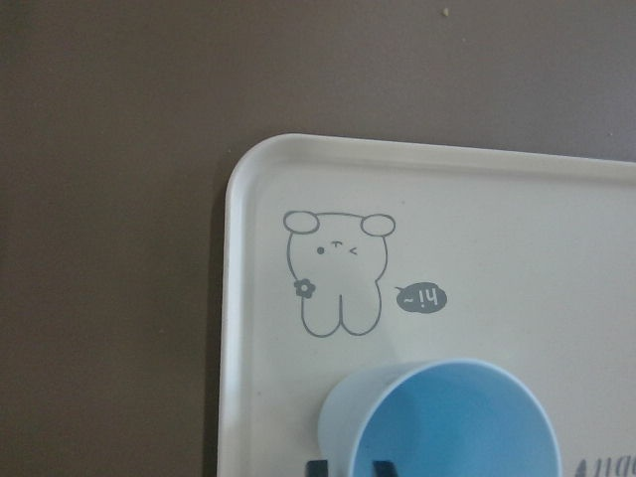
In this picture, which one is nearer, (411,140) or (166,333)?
(166,333)

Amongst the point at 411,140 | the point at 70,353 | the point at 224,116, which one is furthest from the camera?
the point at 411,140

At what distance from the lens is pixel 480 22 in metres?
0.277

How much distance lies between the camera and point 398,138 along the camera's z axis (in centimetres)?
25.5

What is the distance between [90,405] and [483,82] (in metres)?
0.267

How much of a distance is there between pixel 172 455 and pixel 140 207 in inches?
4.52

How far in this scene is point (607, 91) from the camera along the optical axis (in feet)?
0.959

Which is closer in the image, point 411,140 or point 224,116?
point 224,116

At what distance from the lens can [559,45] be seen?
0.289 m

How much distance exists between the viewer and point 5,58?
0.214m

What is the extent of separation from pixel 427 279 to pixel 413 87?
108 millimetres

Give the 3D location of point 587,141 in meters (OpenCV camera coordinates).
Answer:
(0.166, -0.061, 0.284)

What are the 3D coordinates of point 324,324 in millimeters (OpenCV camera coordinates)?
(3, 41, 230)

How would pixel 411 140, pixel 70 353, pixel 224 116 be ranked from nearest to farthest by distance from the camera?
pixel 70 353
pixel 224 116
pixel 411 140

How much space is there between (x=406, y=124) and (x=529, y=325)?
13.0cm

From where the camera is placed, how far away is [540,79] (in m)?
0.282

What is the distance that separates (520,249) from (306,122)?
0.139 m

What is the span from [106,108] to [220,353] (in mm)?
129

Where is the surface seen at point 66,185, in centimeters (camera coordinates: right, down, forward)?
(-11.6, -2.6, 21.3)

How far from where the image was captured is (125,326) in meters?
0.211

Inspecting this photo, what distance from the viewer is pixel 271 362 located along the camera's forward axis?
22.2cm

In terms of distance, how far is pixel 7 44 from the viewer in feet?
0.705
